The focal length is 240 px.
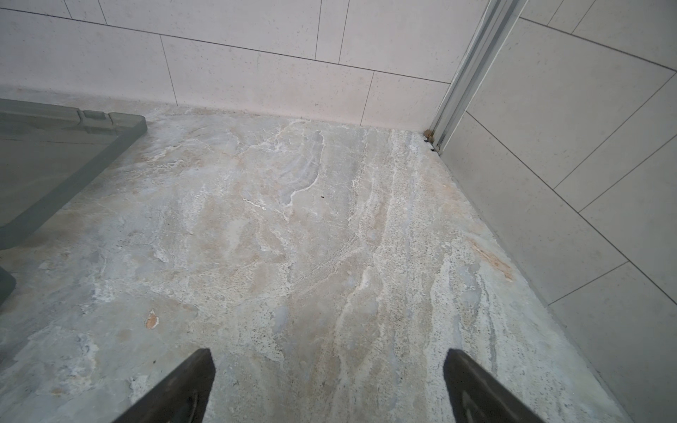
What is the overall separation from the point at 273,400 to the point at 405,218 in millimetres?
214

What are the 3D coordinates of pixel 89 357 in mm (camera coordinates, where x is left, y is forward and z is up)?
(151, 148, -79)

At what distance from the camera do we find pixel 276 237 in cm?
23.3

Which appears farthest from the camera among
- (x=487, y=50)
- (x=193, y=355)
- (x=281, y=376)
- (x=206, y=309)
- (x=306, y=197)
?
(x=487, y=50)

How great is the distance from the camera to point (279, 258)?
217 millimetres

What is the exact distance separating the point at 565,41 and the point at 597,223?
0.669 feet

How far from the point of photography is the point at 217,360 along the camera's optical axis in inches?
6.20

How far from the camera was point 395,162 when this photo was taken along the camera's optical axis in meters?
0.368

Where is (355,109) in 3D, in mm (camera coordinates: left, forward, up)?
(-48, 431, 191)

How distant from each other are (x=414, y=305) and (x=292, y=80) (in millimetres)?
365

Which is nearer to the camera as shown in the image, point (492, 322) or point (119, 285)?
point (119, 285)

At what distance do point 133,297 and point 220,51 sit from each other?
342 mm

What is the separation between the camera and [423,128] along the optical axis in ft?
1.574

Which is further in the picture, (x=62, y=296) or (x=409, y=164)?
(x=409, y=164)

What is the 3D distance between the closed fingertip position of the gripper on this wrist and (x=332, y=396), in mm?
81

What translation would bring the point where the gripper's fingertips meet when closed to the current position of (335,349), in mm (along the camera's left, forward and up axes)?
(-4, 79, -37)

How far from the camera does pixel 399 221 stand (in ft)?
0.909

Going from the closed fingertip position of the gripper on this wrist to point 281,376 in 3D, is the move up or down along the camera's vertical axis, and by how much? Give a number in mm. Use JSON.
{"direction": "down", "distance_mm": 45}

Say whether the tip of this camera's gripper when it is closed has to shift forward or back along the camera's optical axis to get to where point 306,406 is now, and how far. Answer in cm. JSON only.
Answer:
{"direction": "forward", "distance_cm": 5.3}

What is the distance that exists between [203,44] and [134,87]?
13.4 cm

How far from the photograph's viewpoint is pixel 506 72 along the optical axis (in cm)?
34.3

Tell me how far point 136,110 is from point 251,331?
35.3 cm

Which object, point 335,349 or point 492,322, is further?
point 492,322

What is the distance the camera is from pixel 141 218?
0.222m

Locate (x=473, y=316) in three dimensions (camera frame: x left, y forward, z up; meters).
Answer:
(-0.129, 0.211, -0.078)

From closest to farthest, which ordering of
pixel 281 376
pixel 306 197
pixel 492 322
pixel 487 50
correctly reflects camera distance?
1. pixel 281 376
2. pixel 492 322
3. pixel 306 197
4. pixel 487 50

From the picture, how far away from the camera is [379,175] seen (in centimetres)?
33.7
